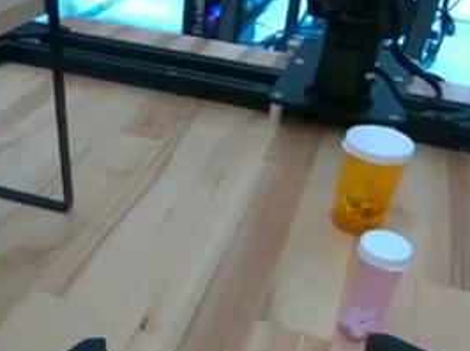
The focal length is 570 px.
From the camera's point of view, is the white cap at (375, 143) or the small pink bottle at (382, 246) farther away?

The white cap is further away.

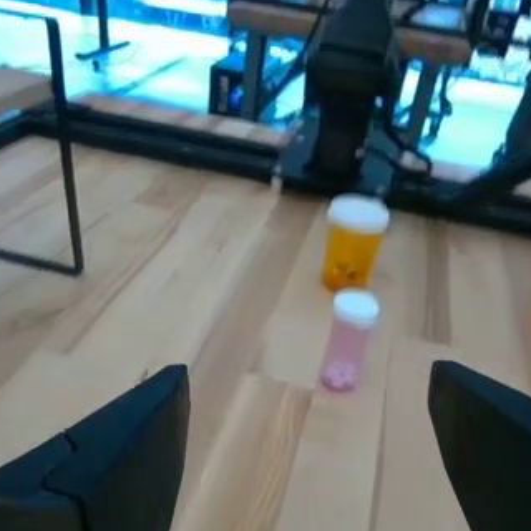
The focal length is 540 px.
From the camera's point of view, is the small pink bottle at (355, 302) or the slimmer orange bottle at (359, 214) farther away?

The slimmer orange bottle is further away.

